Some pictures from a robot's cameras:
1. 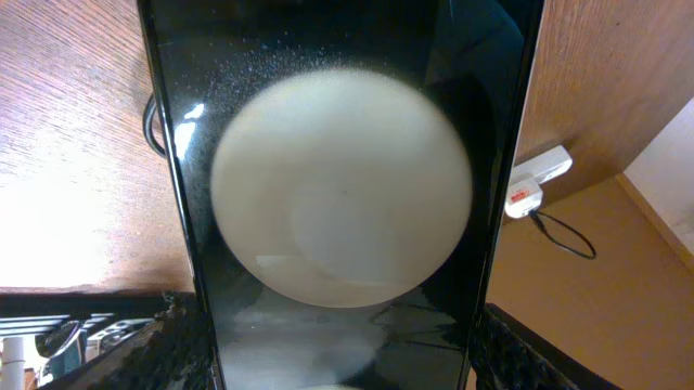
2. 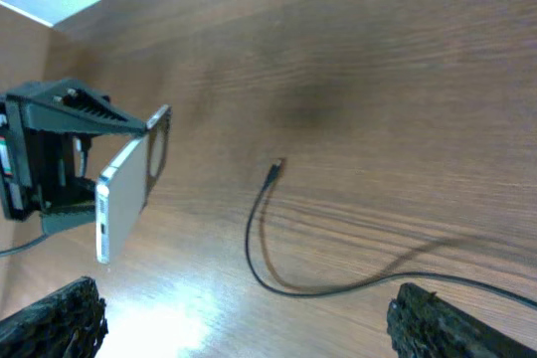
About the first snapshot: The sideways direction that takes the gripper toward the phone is left.
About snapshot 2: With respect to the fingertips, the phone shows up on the left side of the frame.
